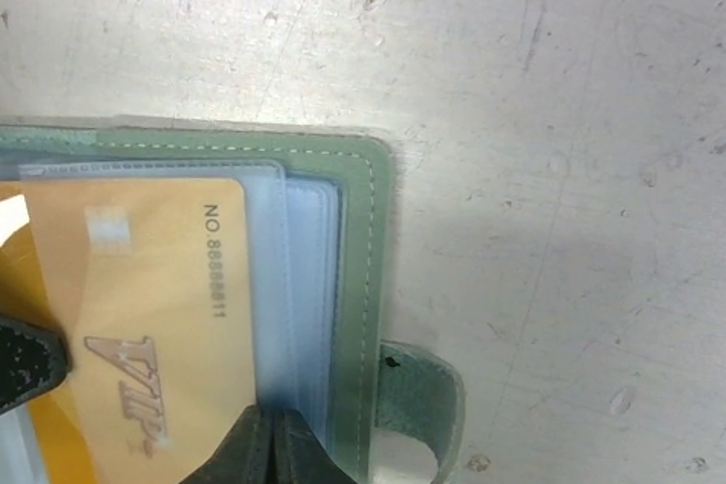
sideways offset the tan-yellow credit card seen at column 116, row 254 vs gripper
Answer: Left by 3 cm
Say the depth of the tan-yellow credit card.
Answer: About 13 cm
